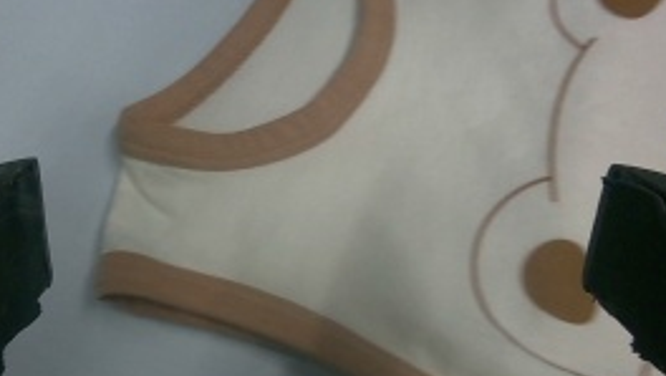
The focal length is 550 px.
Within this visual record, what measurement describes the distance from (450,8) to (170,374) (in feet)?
0.501

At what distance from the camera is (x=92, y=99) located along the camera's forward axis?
0.169m

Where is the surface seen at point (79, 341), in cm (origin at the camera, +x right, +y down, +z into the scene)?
(-6.9, 4.2, 14.4)

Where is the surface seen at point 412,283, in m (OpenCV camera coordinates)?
(0.022, 0.027, 0.162)

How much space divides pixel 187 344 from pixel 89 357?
0.027 m

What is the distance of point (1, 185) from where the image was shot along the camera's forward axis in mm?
72

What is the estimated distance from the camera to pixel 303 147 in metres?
0.172

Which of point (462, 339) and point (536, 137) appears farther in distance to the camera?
point (536, 137)

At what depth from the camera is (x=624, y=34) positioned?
0.205m

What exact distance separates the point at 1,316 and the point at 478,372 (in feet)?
0.406

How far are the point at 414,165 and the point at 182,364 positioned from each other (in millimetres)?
90

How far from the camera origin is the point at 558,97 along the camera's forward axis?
19.1cm

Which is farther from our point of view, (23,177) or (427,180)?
(427,180)

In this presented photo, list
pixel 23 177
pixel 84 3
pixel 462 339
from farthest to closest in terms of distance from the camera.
pixel 84 3 > pixel 462 339 > pixel 23 177

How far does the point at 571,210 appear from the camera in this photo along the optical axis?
0.177m

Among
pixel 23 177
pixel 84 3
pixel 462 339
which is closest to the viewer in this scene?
pixel 23 177

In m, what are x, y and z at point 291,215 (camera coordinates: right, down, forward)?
(-0.013, 0.008, 0.164)

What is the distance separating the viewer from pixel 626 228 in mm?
85

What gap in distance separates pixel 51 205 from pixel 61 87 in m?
0.041

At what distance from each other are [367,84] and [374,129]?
0.055 feet

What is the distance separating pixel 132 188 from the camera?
160mm

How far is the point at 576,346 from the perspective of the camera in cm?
16.2
